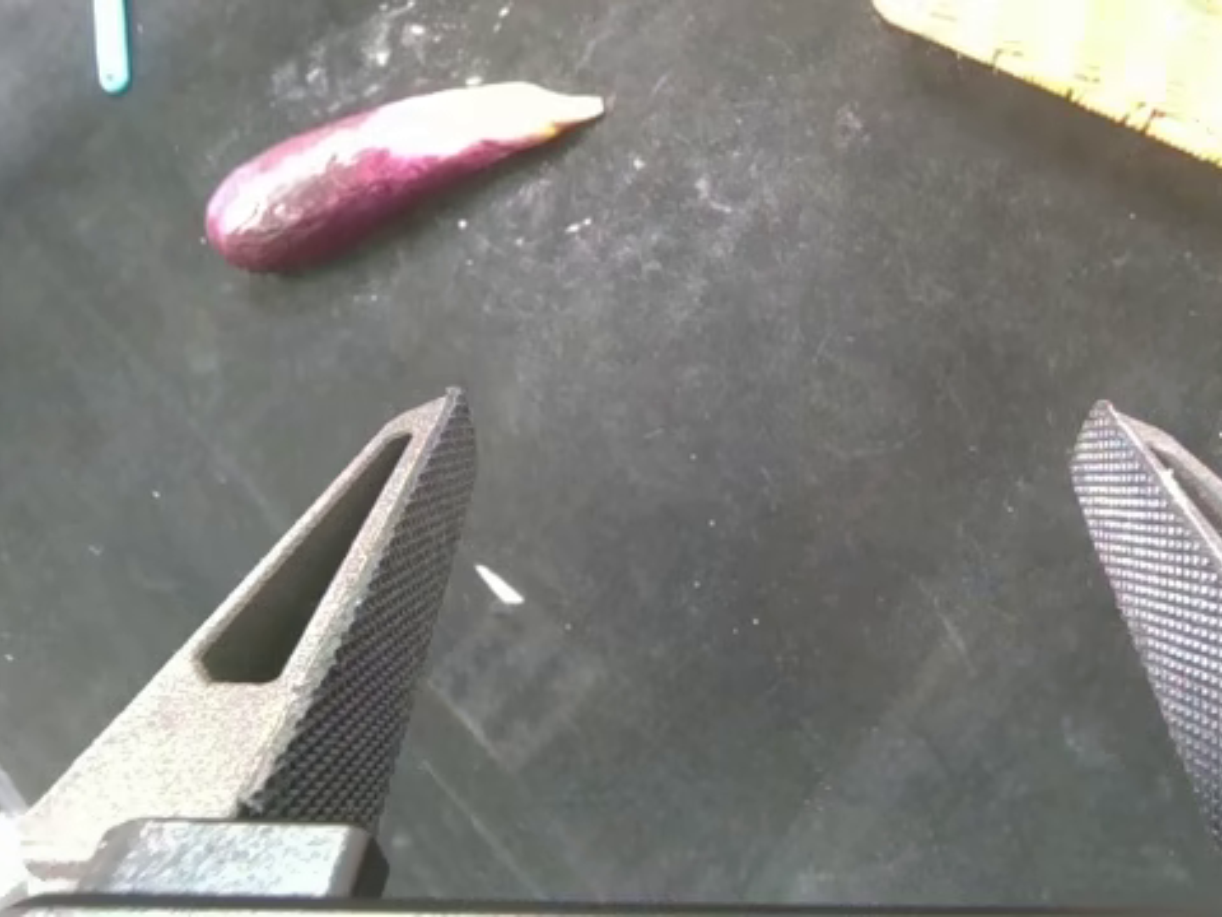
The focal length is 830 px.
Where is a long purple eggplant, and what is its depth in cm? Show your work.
Pixel: (342, 177)
Edges: (213, 246), (534, 86)
Span in the image = sqrt((534 - 213)^2 + (246 - 86)^2) = 359 px
Real span ≈ 15.0 cm
Distance from the camera = focal length * real span / span in the image = 830 * 15.0 / 359 = 34.7 cm
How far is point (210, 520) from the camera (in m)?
0.341
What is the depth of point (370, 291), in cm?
35.6
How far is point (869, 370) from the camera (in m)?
0.294
